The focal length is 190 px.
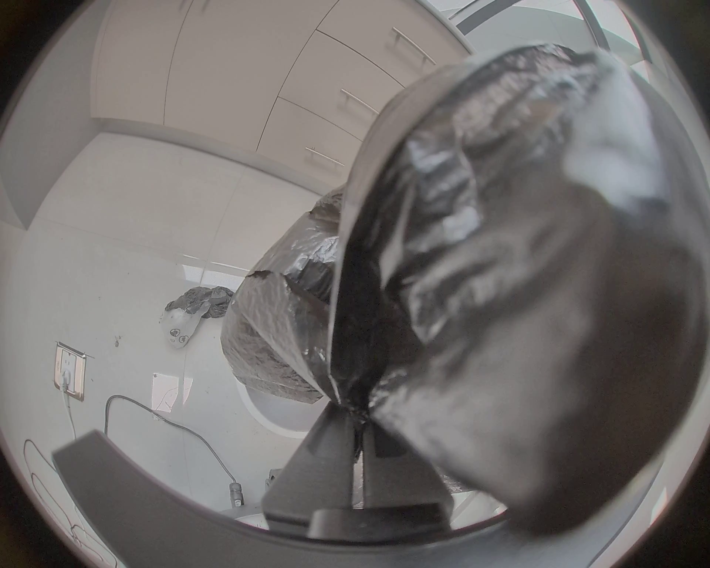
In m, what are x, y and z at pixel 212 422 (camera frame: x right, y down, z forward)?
(-0.343, 0.331, 0.327)

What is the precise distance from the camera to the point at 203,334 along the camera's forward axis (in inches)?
15.46

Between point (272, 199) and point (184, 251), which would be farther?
point (272, 199)

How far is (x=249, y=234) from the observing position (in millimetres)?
564

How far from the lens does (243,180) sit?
611mm

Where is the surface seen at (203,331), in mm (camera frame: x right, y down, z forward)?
(-383, 118, 396)

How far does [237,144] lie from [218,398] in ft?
2.585

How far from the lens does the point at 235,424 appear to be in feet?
1.171

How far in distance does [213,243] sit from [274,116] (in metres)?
0.439

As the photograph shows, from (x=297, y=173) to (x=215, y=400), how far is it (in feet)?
2.647

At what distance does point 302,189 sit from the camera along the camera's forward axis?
2.551 ft

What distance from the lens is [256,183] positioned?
642mm

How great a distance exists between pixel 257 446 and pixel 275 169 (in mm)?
947

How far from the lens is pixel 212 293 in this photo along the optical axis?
1.226 feet

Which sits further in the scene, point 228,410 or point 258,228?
point 258,228

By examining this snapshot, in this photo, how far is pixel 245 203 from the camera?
58.9 cm

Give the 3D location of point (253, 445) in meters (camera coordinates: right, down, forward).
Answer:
(-0.261, 0.410, 0.359)

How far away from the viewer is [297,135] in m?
0.519

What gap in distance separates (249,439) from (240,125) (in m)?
0.921

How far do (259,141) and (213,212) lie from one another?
11.36 inches

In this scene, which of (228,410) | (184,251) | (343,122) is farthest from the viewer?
(343,122)

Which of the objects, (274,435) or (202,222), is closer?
(274,435)

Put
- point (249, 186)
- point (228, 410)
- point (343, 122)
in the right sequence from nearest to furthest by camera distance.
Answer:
point (228, 410) → point (343, 122) → point (249, 186)
